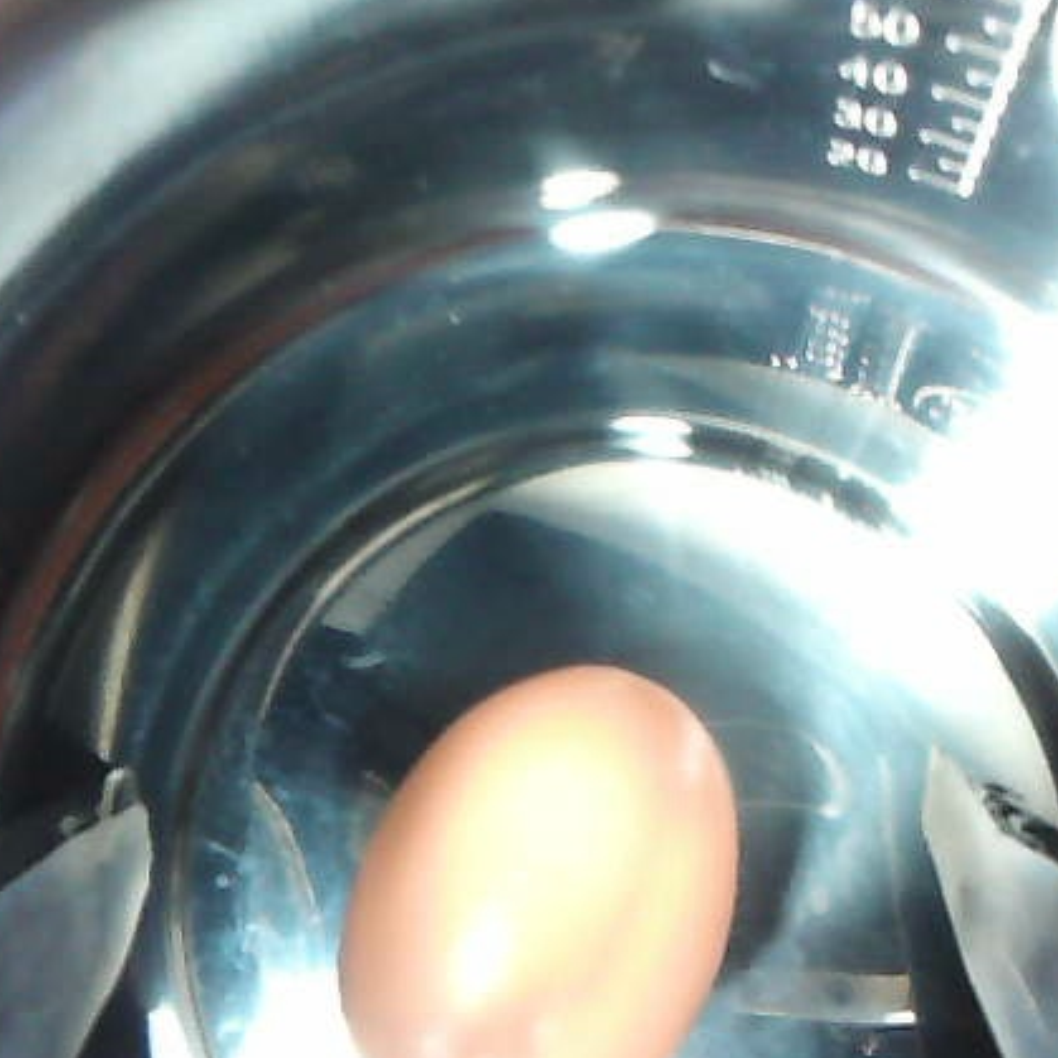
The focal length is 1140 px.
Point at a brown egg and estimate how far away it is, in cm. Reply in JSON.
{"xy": [541, 905], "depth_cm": 11.3}
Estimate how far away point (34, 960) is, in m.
0.09
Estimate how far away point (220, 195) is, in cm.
10.8
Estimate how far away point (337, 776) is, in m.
0.17
